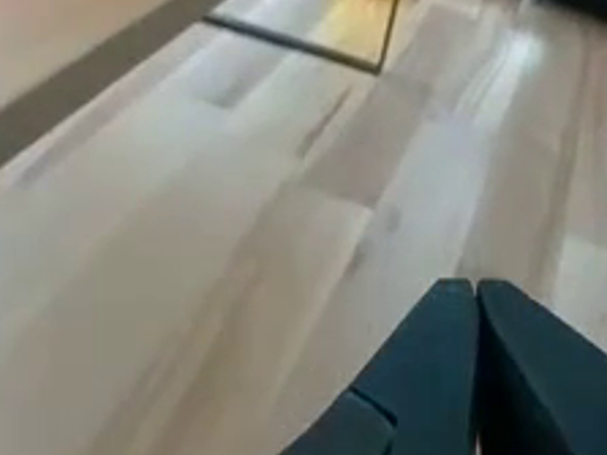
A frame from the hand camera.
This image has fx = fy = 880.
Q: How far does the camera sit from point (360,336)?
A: about 13.3in
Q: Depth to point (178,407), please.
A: about 11.7in
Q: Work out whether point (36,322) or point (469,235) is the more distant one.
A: point (469,235)
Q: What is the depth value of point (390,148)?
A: about 18.0in
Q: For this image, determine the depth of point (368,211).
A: about 16.0in
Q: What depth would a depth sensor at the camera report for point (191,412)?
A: about 11.7in
